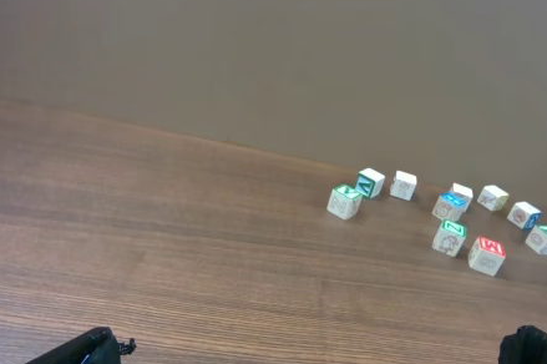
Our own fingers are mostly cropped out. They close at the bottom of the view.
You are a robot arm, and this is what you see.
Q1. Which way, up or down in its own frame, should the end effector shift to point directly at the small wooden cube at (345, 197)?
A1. down

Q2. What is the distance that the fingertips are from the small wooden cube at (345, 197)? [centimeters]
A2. 40.4

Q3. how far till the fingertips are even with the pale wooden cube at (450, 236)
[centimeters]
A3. 34.9

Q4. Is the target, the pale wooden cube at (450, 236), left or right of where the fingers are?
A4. right

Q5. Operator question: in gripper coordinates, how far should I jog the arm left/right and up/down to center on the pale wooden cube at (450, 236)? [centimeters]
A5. 15.9 to the right; 17.3 down

